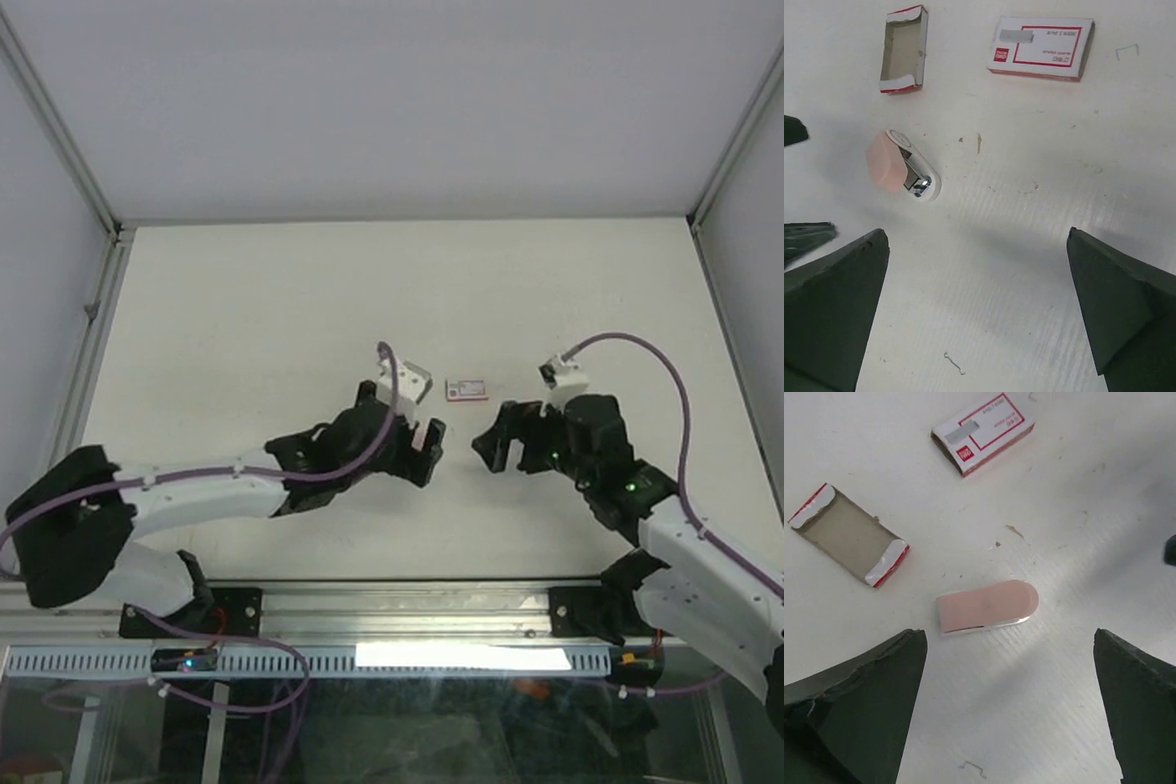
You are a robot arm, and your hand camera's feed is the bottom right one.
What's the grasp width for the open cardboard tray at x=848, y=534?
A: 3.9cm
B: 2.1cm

A

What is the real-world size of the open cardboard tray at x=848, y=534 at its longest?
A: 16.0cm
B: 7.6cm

B

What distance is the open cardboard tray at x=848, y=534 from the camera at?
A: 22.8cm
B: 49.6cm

A

